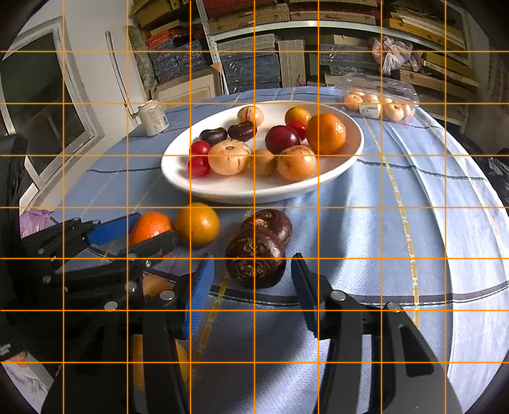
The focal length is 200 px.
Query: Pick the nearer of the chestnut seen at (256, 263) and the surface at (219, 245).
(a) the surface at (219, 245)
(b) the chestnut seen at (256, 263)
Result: b
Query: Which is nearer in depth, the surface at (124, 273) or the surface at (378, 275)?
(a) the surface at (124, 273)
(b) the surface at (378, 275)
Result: a
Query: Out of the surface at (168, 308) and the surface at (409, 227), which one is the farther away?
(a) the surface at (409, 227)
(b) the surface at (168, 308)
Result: a
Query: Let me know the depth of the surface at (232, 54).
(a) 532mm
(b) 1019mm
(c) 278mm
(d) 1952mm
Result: b
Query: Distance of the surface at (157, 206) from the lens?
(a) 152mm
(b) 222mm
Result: b
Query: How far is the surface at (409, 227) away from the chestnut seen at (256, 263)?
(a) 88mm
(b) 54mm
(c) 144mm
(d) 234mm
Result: c
